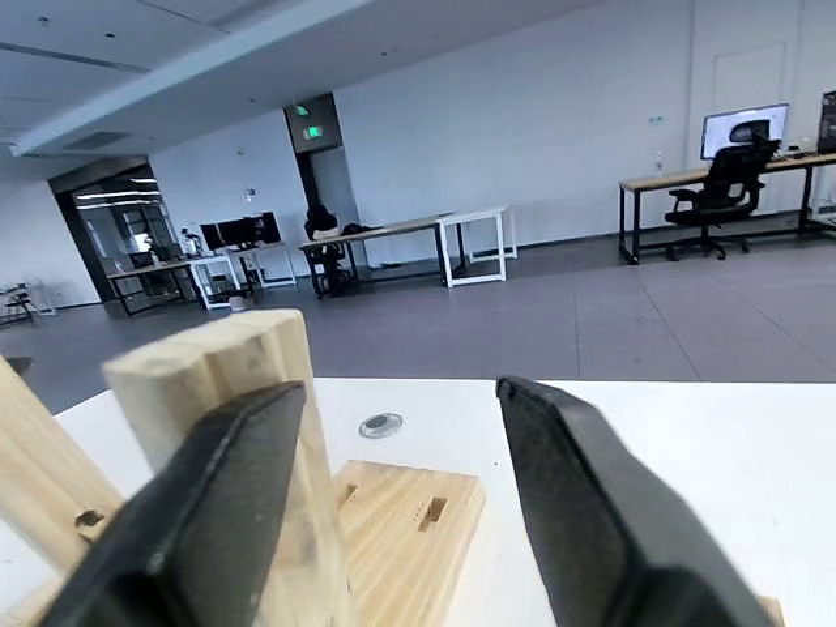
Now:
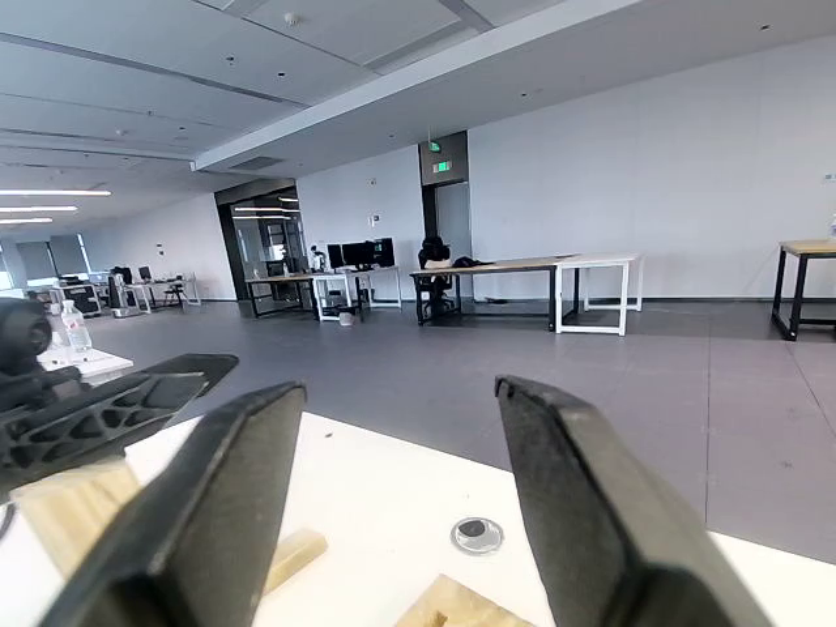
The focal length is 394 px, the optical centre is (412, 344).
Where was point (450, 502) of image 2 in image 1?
[355, 410]
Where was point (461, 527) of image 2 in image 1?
[367, 423]
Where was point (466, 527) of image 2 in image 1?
[372, 422]
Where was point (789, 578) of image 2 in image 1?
[607, 395]
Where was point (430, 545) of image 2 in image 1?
[341, 442]
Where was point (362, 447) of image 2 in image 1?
hidden
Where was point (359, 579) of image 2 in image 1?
hidden
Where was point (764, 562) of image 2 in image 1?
[590, 389]
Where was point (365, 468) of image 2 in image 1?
hidden
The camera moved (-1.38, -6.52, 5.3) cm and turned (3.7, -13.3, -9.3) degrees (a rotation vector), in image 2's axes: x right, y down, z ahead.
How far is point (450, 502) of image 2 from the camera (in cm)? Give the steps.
Same point in image 1: (355, 410)
Lens distortion: small
Corrected for the turn = (355, 410) rotated by (-3.7, 13.3, 9.3) degrees = (434, 433)
Parallax in y = 433 - 502 = -69 px
Pixels from centre = 433 - 344 = 89 px
Depth = (focal length × move down - pixels from centre × move ahead) / parallax = (394 × (-6.52) - 89 × 5.3) / (-69) = (-2568.88 - 471.7) / (-69) = -3040.58 / (-69) = 44.1 cm
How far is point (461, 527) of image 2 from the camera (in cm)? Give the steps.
Same point in image 1: (367, 423)
Lens distortion: small
Corrected for the turn = (367, 423) rotated by (-3.7, 13.3, 9.3) degrees = (444, 449)
Parallax in y = 449 - 527 = -78 px
Pixels from centre = 449 - 344 = 105 px
Depth = (focal length × move down - pixels from centre × move ahead) / parallax = (394 × (-6.52) - 105 × 5.3) / (-78) = (-2568.88 - 556.5) / (-78) = -3125.38 / (-78) = 40.1 cm
